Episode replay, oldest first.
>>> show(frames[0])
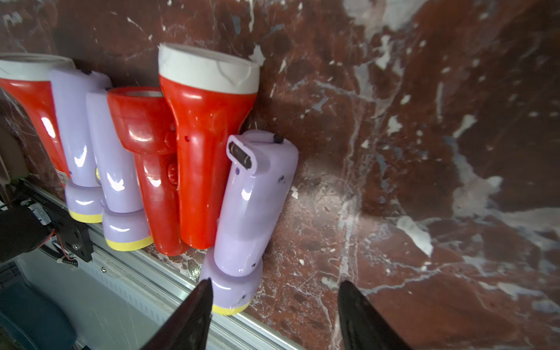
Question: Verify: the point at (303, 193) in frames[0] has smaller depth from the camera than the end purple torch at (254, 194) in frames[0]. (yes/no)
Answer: no

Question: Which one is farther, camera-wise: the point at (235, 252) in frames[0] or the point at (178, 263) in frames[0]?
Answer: It would be the point at (178, 263) in frames[0].

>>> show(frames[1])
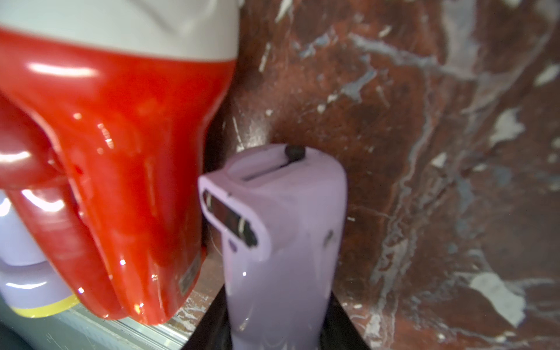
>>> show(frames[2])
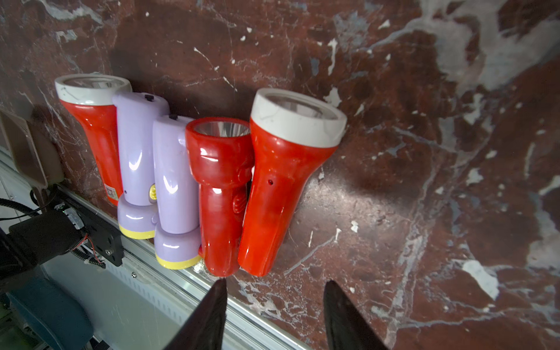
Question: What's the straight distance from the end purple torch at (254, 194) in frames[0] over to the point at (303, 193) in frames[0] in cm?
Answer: 4 cm

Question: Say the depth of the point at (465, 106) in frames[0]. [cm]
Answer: 9 cm or so.

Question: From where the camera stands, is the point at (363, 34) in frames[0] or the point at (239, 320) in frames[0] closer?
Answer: The point at (363, 34) in frames[0], I think.

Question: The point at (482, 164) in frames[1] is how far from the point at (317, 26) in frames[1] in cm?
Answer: Estimated: 6 cm.

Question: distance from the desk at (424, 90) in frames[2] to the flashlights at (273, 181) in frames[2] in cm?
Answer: My estimate is 9 cm.

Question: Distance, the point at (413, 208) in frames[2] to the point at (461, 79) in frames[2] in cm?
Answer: It comes to 7 cm.

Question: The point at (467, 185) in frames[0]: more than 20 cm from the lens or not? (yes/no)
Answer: no

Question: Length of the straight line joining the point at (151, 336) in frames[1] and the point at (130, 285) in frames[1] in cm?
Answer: I'd say 18 cm.

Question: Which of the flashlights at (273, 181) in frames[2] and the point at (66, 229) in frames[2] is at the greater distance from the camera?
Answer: My answer is the point at (66, 229) in frames[2].

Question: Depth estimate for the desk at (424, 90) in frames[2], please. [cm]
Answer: Close to 10 cm.

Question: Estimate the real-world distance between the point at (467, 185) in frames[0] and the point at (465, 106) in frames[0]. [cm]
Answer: About 4 cm, straight-line.

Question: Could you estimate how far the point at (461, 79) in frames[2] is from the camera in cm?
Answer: I'd say 9 cm.

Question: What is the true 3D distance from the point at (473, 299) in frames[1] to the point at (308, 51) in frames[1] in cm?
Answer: That's roughly 10 cm.

